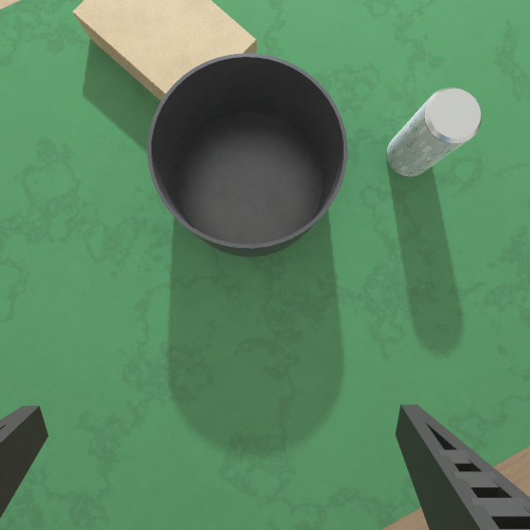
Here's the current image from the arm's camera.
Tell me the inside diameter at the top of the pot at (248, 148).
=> about 0.21m
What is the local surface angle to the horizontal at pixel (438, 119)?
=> about 0 degrees
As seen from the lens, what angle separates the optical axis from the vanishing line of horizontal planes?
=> about 86 degrees
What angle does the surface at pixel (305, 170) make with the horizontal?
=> about 0 degrees
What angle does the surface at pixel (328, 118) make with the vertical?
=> about 0 degrees
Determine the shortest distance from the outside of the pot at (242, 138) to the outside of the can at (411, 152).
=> about 0.09m
